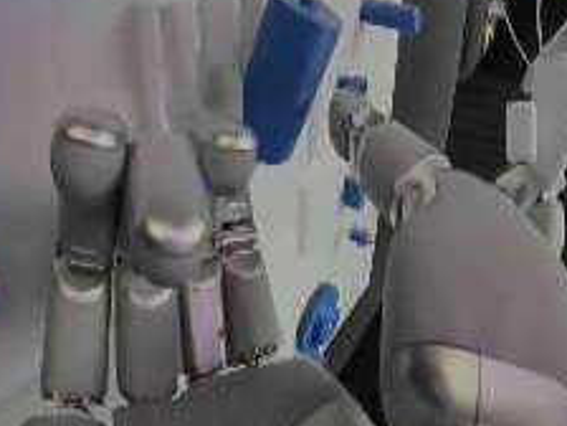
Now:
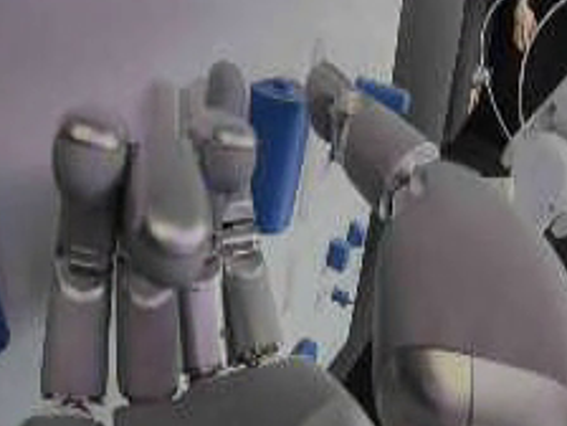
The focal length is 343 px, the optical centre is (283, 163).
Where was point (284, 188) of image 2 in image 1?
[297, 112]
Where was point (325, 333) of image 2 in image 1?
[345, 276]
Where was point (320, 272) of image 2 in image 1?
[336, 211]
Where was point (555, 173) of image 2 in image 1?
out of view
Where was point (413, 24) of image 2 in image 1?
out of view
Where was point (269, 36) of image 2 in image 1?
out of view
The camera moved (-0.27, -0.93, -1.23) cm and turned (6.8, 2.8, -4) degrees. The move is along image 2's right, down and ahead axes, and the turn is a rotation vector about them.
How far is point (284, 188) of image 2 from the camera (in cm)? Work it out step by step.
Match in image 1: (297, 112)
Lens distortion: too large to triangulate
Depth by eye ≈ 16.5 cm
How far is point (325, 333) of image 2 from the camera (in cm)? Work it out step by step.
Match in image 1: (345, 276)
Lens distortion: too large to triangulate
Depth by eye ≈ 37.1 cm
